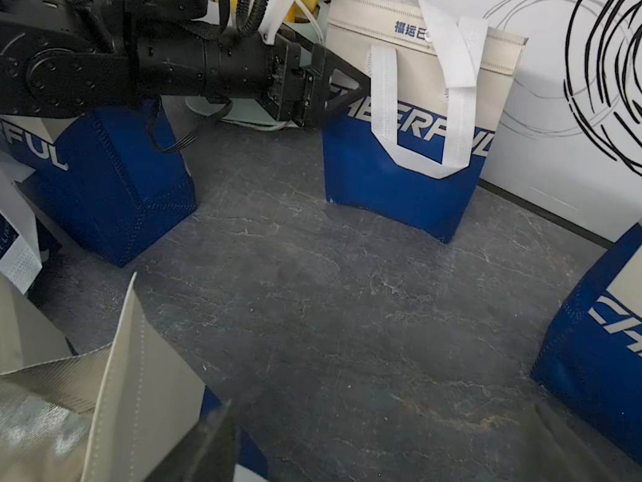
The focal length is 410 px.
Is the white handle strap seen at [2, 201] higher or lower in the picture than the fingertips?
Higher.
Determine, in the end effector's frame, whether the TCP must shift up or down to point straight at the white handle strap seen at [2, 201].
Down.
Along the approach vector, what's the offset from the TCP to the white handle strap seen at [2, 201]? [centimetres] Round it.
25 cm.
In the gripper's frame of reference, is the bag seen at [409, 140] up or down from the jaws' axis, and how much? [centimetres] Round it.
7 cm down.
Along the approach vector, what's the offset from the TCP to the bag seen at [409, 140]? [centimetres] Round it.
35 cm.
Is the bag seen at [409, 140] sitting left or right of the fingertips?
Right.
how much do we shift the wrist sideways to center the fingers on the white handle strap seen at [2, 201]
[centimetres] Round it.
32 cm left.
